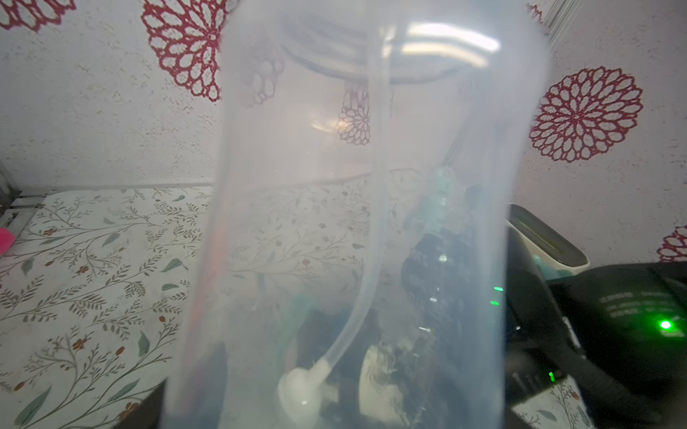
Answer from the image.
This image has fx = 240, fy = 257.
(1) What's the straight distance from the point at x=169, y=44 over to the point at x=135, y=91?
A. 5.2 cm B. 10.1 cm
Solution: B
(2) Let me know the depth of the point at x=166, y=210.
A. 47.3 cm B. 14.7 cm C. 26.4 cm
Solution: A
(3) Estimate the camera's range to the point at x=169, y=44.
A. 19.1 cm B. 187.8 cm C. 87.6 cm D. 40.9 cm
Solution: D
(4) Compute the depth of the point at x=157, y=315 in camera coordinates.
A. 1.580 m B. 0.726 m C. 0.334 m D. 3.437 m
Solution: C
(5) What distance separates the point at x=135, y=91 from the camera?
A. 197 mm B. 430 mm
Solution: B
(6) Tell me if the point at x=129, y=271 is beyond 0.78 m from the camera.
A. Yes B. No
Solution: B
